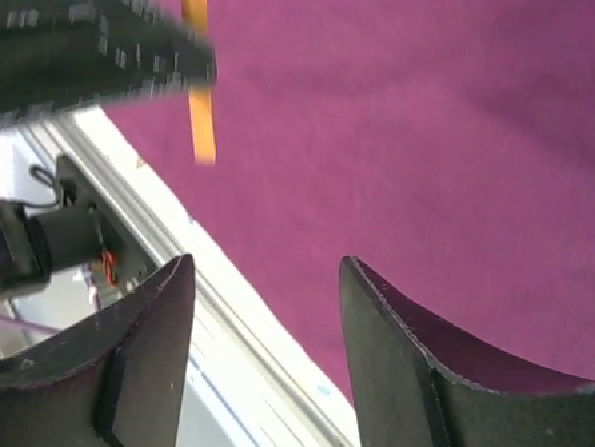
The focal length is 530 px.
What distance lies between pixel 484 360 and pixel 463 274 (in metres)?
0.175

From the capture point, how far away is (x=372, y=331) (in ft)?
0.341

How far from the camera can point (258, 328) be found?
1.260 ft

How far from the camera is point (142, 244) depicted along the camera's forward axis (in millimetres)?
479

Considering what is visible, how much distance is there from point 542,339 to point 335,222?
0.119 metres

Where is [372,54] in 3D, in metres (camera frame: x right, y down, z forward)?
(0.036, -0.081, 0.251)

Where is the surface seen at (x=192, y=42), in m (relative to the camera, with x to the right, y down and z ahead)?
(-0.028, -0.049, 0.138)

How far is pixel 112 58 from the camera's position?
0.425 feet

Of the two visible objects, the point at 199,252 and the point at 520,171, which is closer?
the point at 520,171

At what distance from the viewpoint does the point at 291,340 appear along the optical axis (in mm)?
358

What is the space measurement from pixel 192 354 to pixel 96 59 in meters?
0.372

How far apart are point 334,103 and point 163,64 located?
0.152 meters

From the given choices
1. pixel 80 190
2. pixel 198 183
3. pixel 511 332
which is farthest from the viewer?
pixel 80 190

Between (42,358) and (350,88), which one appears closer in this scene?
(42,358)

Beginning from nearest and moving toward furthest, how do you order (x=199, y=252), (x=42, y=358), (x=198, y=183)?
1. (x=42, y=358)
2. (x=198, y=183)
3. (x=199, y=252)

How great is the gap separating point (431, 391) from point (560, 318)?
0.578 ft

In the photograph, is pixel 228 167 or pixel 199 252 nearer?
pixel 228 167

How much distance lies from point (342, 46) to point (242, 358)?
25.3 centimetres

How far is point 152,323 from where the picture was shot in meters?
0.098

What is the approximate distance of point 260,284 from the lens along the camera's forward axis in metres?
0.362

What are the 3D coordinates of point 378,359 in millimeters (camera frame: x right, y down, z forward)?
(15, 25, 99)

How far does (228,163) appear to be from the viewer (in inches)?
13.95

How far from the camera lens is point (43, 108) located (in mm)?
124
